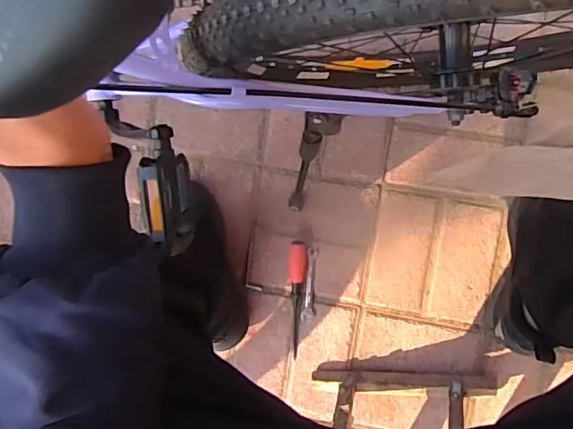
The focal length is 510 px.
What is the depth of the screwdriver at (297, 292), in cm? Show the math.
Edge pixels: (296, 241), (296, 358)
True span across the view ≈ 19.9 cm
Apparent span = 358 - 241 = 117 px
Distance from the camera = focal length · true span / apparent span = 510 · 19.9 / 117 = 86.7 cm
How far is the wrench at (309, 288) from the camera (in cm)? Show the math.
Edge pixels: (311, 247), (308, 321)
True span across the view ≈ 12.7 cm
Apparent span = √((311 - 308)² + (321 - 247)²) = 74 px
Distance from the camera = focal length · true span / apparent span = 510 · 12.7 / 74 = 87.5 cm
